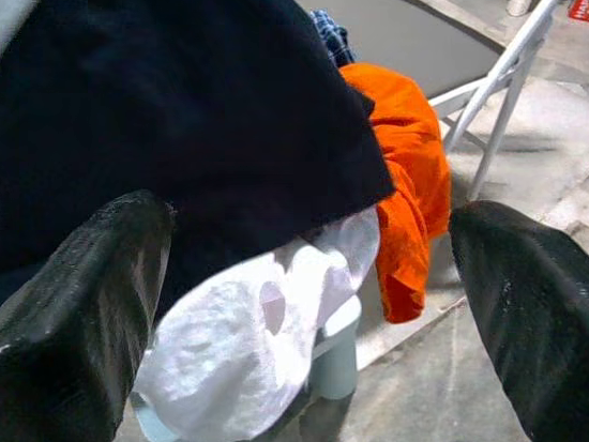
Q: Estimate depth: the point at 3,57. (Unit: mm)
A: 145
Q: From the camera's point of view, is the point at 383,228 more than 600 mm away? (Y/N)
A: N.
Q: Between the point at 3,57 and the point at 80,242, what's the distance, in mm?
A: 114
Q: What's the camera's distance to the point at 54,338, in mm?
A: 57
